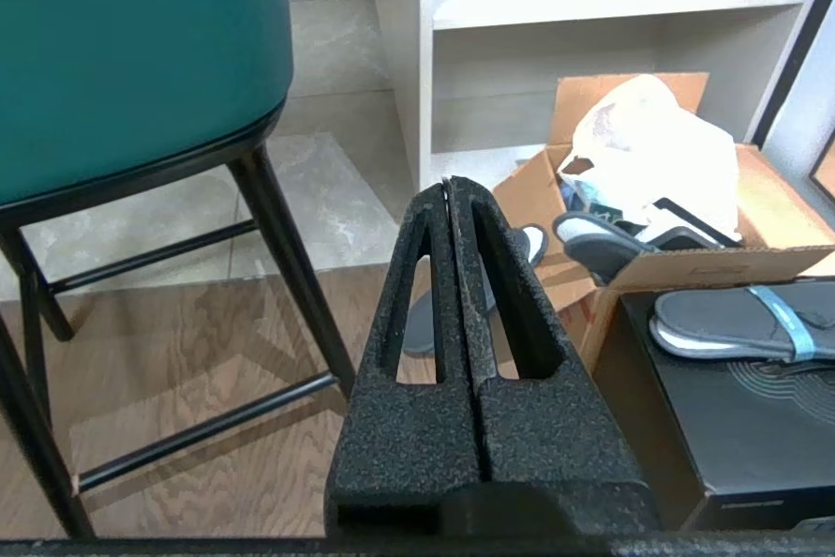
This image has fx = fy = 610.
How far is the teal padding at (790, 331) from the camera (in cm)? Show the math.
Physical span ≈ 9.2 cm
Edges: (764, 286), (807, 360)
Span in pixels = sqrt((807 - 764)^2 + (360 - 286)^2) = 86 px
Distance from the camera = focal length * physical span / span in pixels = 610 * 9.2 / 86 = 65.3 cm
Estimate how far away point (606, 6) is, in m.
0.854
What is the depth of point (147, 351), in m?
1.016
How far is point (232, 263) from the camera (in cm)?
115.5
